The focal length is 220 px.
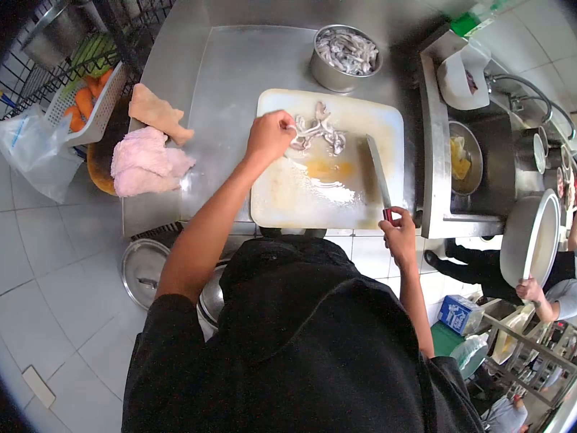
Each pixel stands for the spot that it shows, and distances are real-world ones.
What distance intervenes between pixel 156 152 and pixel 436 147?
0.627 metres

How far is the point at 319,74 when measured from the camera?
0.512 m

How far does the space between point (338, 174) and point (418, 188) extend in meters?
0.263

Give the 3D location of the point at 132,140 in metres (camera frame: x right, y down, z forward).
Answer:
(-0.234, -0.114, 0.257)

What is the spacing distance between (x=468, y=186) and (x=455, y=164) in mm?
154

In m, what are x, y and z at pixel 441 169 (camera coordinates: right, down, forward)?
(0.410, -0.129, 0.483)

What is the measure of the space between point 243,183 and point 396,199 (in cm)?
41.2

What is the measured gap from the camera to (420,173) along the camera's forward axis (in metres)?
0.571

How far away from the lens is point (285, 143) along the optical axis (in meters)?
0.367

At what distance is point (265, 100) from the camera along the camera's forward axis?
1.596 feet

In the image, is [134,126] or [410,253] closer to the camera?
[134,126]

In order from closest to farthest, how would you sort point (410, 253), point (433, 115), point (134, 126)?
point (134, 126)
point (410, 253)
point (433, 115)

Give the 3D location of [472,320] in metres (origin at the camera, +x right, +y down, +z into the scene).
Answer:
(1.468, 0.838, 1.167)

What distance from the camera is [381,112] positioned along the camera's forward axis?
1.678 ft

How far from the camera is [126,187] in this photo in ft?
0.859

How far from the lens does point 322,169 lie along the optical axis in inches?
20.56

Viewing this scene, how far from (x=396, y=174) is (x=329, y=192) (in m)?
0.200

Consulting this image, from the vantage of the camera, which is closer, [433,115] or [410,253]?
[410,253]

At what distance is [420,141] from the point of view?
0.562 meters

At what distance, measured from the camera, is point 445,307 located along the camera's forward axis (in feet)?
4.712

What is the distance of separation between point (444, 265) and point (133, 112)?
1837 mm

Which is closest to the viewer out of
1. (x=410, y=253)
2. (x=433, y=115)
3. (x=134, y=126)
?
(x=134, y=126)
